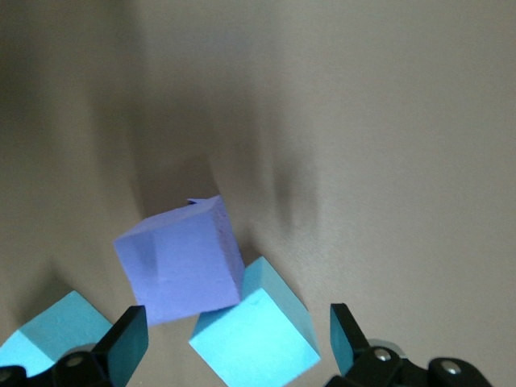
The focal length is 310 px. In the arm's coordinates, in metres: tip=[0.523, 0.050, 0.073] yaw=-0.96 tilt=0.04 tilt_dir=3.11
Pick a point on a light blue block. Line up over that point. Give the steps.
Light blue block: at (259, 343)
Where the gripper would land: (244, 274)
Offset right in the image: about 0.009 m
Offset up in the image: about -0.038 m
Image right, in the arm's axes = (cos(yaw), sin(yaw)) = (cos(-0.96), sin(-0.96)) = (0.574, -0.819)
Image up, in the arm's axes = (-sin(yaw), cos(yaw)) = (0.819, 0.574)
Move = offset right * image right + offset up * image up = 0.009 * (0.574, -0.819) + (-0.038) * (0.819, 0.574) = (-0.026, -0.029) m
New position = tip + move = (0.523, 0.050) + (-0.026, -0.029) = (0.497, 0.021) m
Length of the move = sqrt((-0.026)^2 + (-0.029)^2) = 0.039 m
Lined up to begin with (within 0.02 m)? 0.039 >= 0.02, so no
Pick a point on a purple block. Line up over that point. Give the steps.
Purple block: at (180, 257)
Where the gripper would land: (244, 274)
Offset right in the image: about -0.038 m
Offset up in the image: about 0.019 m
Image right, in the arm's axes = (cos(yaw), sin(yaw)) = (cos(-0.96), sin(-0.96)) = (0.574, -0.819)
Image up, in the arm's axes = (-sin(yaw), cos(yaw)) = (0.819, 0.574)
Move = offset right * image right + offset up * image up = -0.038 * (0.574, -0.819) + 0.019 * (0.819, 0.574) = (-0.006, 0.042) m
New position = tip + move = (0.523, 0.050) + (-0.006, 0.042) = (0.517, 0.092) m
Length of the move = sqrt((-0.006)^2 + 0.042^2) = 0.042 m
Lined up to begin with (within 0.02 m)? 0.042 >= 0.02, so no
